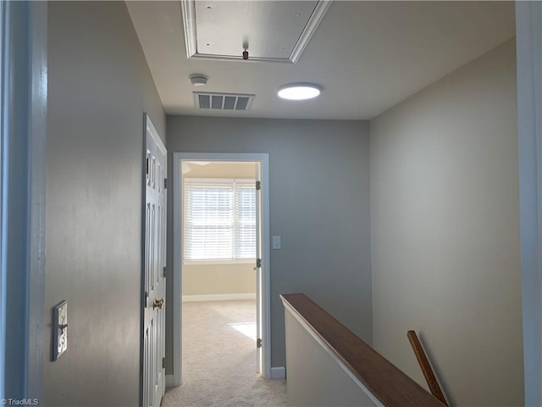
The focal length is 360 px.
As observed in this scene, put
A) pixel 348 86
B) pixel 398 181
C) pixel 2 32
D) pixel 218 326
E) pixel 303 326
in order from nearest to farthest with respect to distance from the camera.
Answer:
pixel 2 32, pixel 303 326, pixel 348 86, pixel 398 181, pixel 218 326

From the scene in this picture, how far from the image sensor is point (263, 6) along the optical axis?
1499 mm

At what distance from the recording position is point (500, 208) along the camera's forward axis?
1978 mm

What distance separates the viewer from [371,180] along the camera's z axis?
3566mm

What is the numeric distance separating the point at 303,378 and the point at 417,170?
174 centimetres

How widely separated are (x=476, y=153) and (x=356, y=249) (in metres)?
1.62

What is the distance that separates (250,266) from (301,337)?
4463mm

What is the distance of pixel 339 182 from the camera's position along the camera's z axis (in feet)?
11.6

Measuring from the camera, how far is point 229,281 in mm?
6469

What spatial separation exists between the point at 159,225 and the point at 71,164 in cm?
184

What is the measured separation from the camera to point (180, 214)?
3232 millimetres

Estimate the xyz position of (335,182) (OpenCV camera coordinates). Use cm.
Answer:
(64, -21, 353)

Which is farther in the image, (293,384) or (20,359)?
(293,384)

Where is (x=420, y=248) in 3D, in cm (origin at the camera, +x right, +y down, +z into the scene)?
(115, 35, 274)

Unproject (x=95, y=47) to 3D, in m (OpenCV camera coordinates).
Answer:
(-0.56, -0.49, 1.13)

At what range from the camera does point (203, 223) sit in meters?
6.39

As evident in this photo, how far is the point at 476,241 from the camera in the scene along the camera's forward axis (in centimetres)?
216

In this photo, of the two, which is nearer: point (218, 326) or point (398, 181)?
point (398, 181)

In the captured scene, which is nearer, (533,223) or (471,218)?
(533,223)

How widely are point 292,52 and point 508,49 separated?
1141 millimetres

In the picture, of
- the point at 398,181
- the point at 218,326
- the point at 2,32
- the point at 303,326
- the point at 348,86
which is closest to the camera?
the point at 2,32

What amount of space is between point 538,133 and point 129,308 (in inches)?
65.5

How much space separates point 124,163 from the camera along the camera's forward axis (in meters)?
1.54
